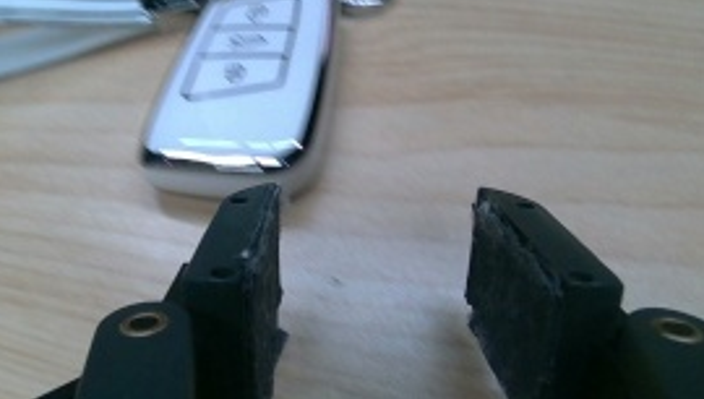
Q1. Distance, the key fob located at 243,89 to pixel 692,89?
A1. Approximately 4.6 in

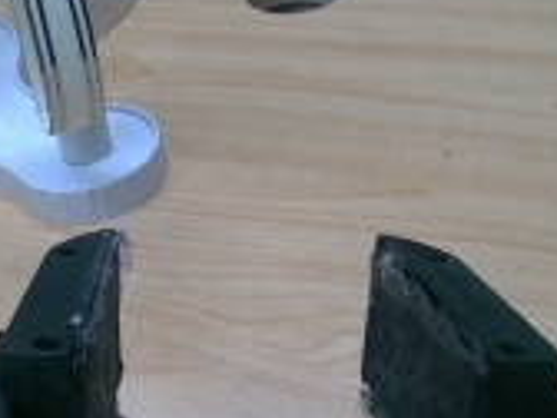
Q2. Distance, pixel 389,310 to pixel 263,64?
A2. Approximately 9.9 in

